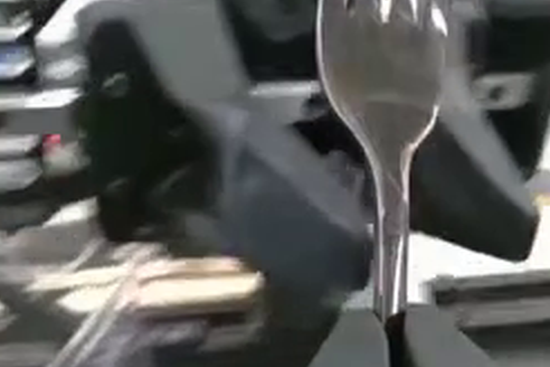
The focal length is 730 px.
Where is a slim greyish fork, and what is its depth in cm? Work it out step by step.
Position in the image: (385, 5)
Edge pixels: (318, 55), (442, 67)
Size in the image = sqrt((442 - 318)^2 + (67 - 55)^2) = 125 px
Actual size: about 2.2 cm
Distance = focal length * actual size / size in the image = 730 * 2.2 / 125 = 12.8 cm
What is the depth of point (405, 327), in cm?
9.6
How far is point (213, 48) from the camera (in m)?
0.165
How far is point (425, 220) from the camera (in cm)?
16.4
